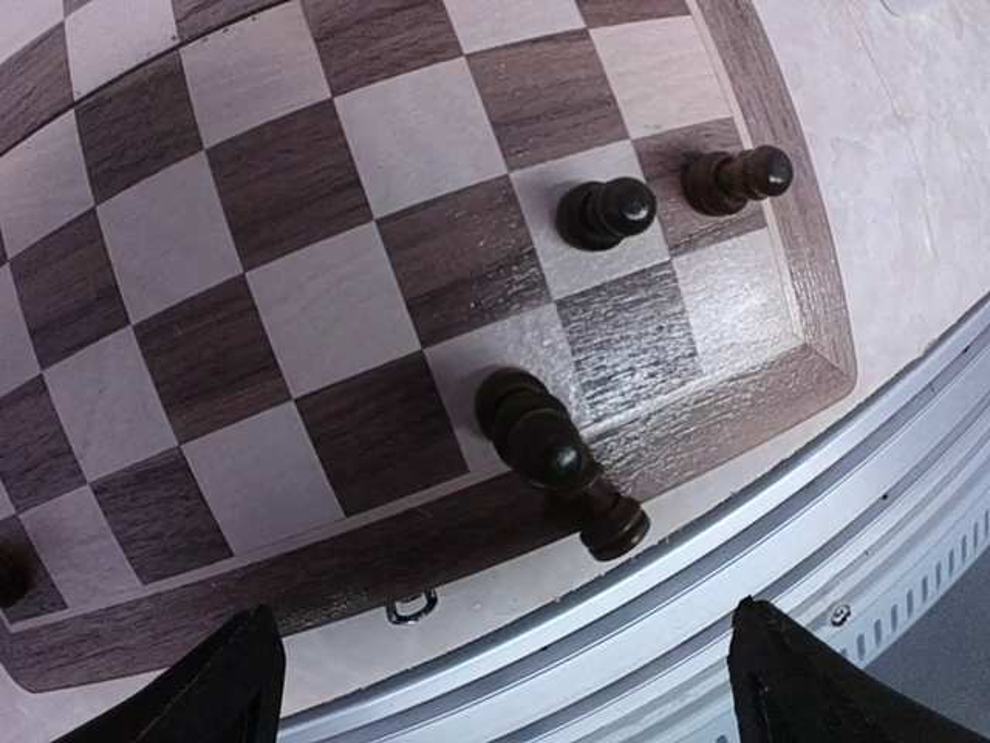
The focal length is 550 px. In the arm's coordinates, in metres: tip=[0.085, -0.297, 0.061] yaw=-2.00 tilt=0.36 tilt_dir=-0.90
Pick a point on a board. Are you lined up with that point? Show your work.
Board: pixel (280, 243)
Spot straight below the gripper: (478, 565)
Gap right in the image ~ -0.042 m
Gap up in the image ~ 0.077 m
Image right, in the arm's axes = (cos(yaw), sin(yaw)) = (cos(-2.00), sin(-2.00)) = (-0.416, -0.909)
Image up, in the arm's axes = (-sin(yaw), cos(yaw)) = (0.909, -0.416)
Move = gap right * image right + gap up * image up = -0.042 * (-0.416, -0.909) + 0.077 * (0.909, -0.416) = (0.087, 0.006) m
Target = tip + move = (0.085, -0.297) + (0.087, 0.006) = (0.172, -0.291) m
Distance to move = sqrt(0.087**2 + 0.006**2) = 0.087 m
Lined up (within 0.02 m)? 0.087 >= 0.02, so no
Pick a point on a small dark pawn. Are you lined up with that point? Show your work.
Small dark pawn: pixel (720, 181)
Spot straight below the gripper: (478, 565)
Gap right in the image ~ 0.054 m
Gap up in the image ~ 0.089 m
Image right, in the arm's axes = (cos(yaw), sin(yaw)) = (cos(-2.00), sin(-2.00)) = (-0.416, -0.909)
Image up, in the arm's axes = (-sin(yaw), cos(yaw)) = (0.909, -0.416)
Move = gap right * image right + gap up * image up = 0.054 * (-0.416, -0.909) + 0.089 * (0.909, -0.416) = (0.058, -0.086) m
Target = tip + move = (0.085, -0.297) + (0.058, -0.086) = (0.143, -0.383) m
Distance to move = sqrt(0.058**2 + (-0.086)**2) = 0.104 m
Lined up (within 0.02 m)? 0.104 >= 0.02, so no
